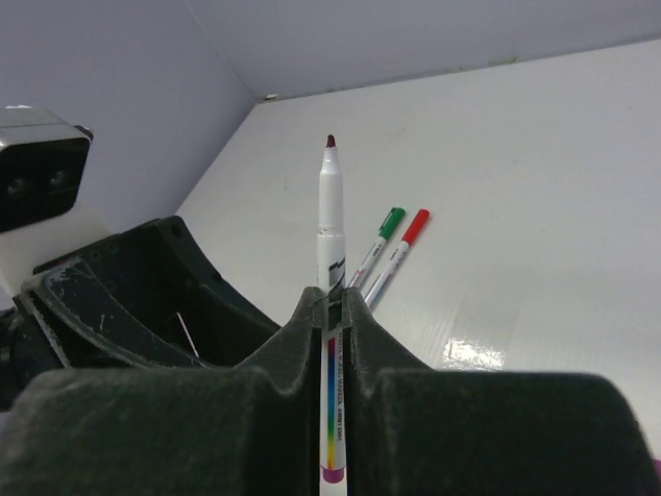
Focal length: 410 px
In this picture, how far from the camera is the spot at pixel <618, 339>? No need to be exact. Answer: 28 cm
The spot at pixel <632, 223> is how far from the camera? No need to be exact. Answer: 32 cm
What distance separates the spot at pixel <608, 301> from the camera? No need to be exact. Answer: 30 cm
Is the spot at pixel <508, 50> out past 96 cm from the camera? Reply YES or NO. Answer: NO
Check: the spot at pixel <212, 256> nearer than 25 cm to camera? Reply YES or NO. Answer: NO
